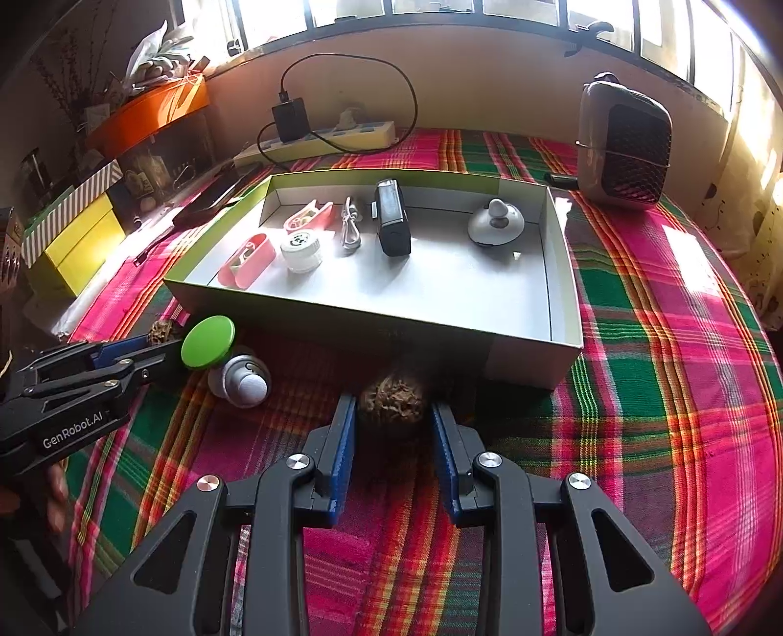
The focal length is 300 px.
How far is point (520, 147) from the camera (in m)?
0.34
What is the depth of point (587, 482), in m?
0.06
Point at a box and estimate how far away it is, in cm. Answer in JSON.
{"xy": [493, 312], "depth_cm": 15.9}
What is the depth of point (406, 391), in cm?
11.2
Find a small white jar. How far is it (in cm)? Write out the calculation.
Pixel: (300, 250)
Edge pixels: (283, 259), (320, 244)
Apparent size = √((320 − 283)² + (259 − 244)²) = 40 px
True size ≈ 2.6 cm
Depth = focal length × true size ÷ apparent size = 300 × 2.6 ÷ 40 = 19.5 cm
